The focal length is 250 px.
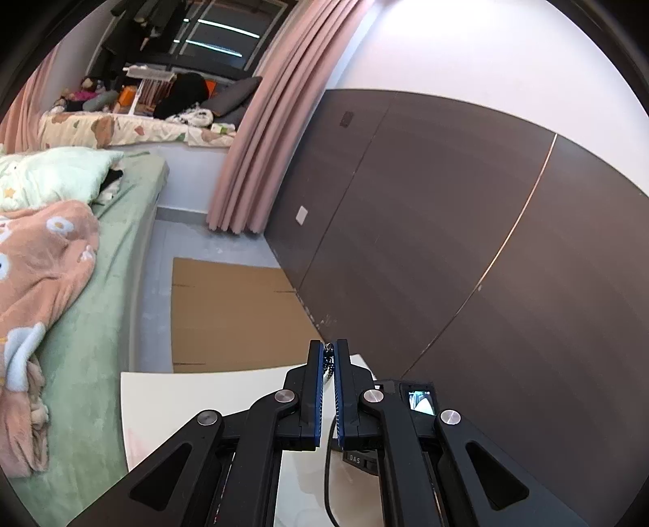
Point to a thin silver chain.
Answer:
(328, 362)

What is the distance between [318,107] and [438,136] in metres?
1.040

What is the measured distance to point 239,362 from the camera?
2.848ft

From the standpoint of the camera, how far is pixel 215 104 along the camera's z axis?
4.280 feet

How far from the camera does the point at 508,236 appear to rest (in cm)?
55.4

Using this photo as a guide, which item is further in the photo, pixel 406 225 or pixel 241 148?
pixel 241 148

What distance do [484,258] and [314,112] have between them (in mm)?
1457

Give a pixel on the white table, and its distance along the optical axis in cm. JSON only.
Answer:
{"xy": [195, 389], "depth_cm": 29.3}

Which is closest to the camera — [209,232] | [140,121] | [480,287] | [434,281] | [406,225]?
[480,287]

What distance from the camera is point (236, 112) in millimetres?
1345

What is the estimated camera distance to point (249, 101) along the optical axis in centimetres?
135.8

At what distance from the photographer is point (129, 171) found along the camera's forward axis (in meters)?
0.744

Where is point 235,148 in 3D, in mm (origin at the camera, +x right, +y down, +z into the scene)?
(-531, -782, 1246)

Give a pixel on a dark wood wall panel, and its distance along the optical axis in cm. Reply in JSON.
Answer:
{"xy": [467, 242], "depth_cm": 66.1}

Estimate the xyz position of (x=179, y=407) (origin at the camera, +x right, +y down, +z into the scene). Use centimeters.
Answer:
(-19.4, 16.6, 25.8)

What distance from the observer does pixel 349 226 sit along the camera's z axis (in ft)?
3.570

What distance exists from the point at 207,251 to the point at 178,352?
759 mm

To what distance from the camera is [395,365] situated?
0.837m

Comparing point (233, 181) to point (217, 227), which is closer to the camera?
point (233, 181)

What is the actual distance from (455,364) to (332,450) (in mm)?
521
